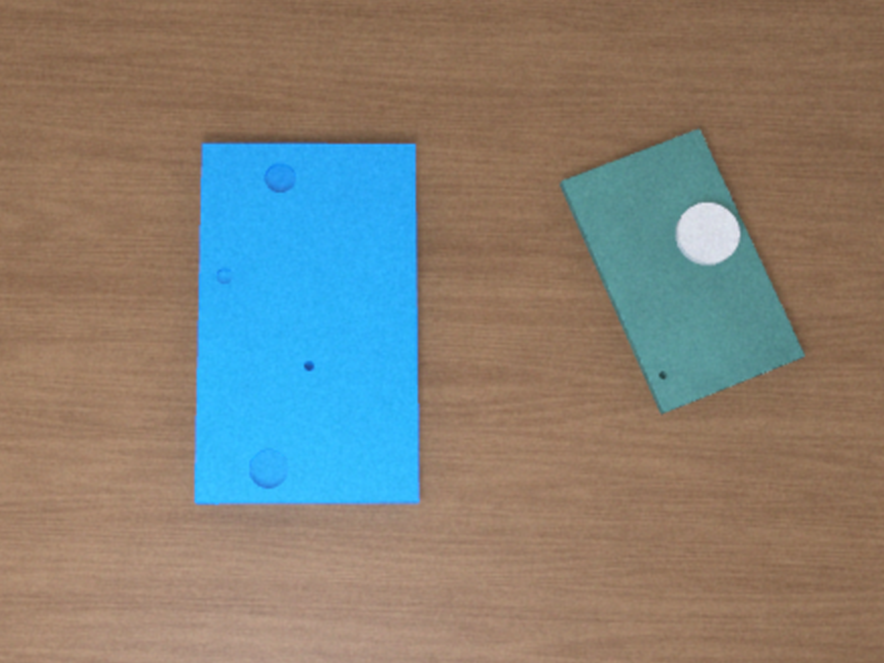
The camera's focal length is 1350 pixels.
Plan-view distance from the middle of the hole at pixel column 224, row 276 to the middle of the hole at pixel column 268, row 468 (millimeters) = 115 mm
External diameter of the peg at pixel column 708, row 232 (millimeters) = 36 mm
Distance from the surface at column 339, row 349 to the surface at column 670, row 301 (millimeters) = 195 mm
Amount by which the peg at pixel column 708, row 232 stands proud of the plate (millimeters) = 6 mm
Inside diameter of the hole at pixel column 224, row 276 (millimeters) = 10 mm
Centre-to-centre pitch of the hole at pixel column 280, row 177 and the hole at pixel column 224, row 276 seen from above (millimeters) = 67 mm
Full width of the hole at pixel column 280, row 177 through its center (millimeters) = 18 mm
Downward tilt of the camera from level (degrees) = 78 deg
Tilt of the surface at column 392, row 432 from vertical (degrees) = 90 deg
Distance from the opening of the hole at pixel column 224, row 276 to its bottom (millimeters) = 4 mm
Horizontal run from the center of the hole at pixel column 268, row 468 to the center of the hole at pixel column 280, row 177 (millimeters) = 171 mm
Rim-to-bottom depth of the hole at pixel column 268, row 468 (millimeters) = 6 mm
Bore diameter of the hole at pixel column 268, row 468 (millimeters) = 22 mm
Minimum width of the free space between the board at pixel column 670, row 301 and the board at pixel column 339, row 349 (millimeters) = 87 mm
